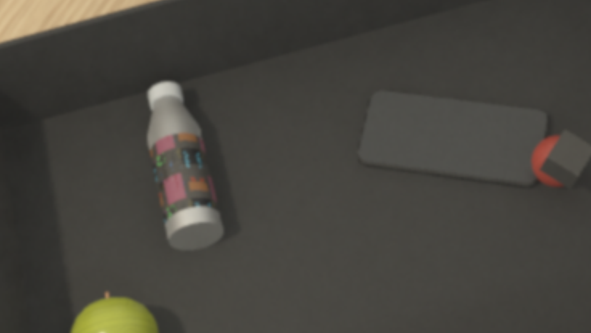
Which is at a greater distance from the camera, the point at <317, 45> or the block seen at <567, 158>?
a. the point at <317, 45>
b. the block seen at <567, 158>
a. the point at <317, 45>
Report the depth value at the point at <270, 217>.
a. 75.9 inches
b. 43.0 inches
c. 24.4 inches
b. 43.0 inches
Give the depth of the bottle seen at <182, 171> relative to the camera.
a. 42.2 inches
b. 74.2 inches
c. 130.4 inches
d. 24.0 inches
a. 42.2 inches
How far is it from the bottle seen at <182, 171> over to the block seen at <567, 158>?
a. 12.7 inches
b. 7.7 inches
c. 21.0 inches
a. 12.7 inches
